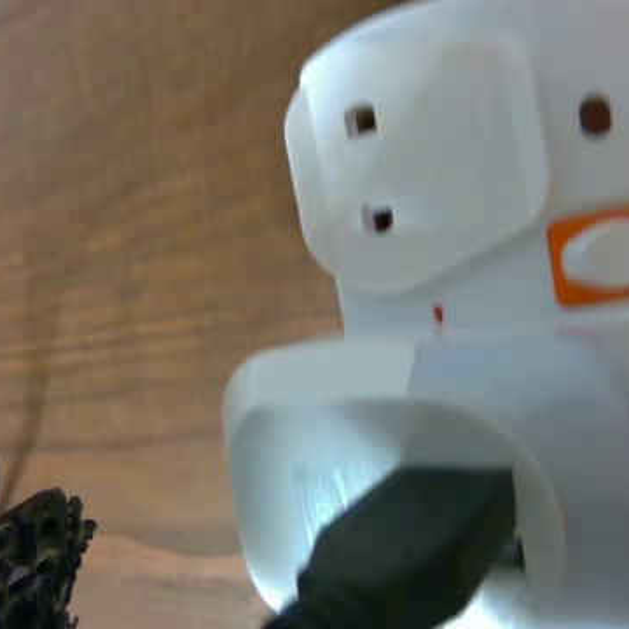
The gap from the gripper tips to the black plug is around 4.3 cm.
